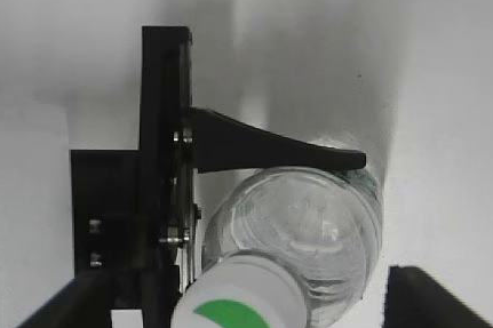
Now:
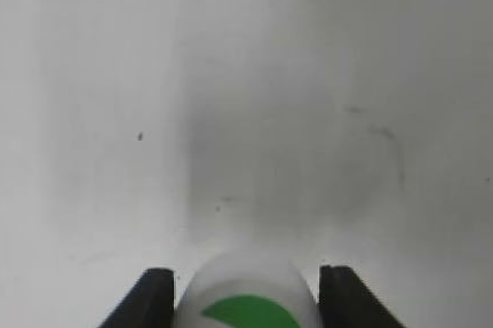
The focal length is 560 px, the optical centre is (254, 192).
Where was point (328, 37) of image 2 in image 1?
out of view
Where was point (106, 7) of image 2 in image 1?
out of view
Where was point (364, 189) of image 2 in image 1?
out of view
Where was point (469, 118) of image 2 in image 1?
out of view
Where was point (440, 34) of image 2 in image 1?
out of view
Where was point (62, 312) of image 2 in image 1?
out of view
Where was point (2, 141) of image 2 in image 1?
out of view
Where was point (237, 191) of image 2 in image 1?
out of view
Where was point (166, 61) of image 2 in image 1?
out of view
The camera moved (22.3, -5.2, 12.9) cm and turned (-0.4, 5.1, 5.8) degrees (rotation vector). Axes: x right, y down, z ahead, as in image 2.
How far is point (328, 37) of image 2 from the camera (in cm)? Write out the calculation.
Match in image 1: out of view, so can't triangulate
Depth by eye ~ 12.5 cm
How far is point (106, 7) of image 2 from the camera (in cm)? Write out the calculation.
Match in image 1: out of view, so can't triangulate
Depth by eye ~ 12.8 cm
